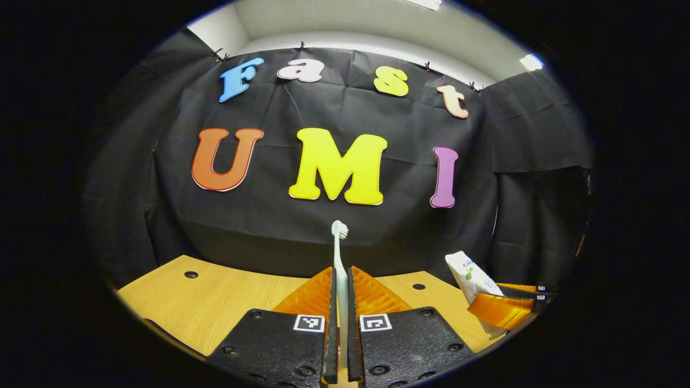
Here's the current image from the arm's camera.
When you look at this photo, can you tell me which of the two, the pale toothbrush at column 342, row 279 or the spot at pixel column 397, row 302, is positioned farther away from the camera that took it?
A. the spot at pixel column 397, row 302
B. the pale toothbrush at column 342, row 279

B.

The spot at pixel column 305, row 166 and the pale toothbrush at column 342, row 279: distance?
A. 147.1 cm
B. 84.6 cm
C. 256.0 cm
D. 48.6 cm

D.

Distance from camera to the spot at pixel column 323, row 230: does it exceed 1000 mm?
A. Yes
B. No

B.

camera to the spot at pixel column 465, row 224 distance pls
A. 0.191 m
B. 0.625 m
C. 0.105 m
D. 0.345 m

B.

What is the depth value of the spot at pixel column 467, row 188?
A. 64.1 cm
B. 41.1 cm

A.

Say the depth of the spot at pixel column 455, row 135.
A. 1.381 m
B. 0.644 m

B.

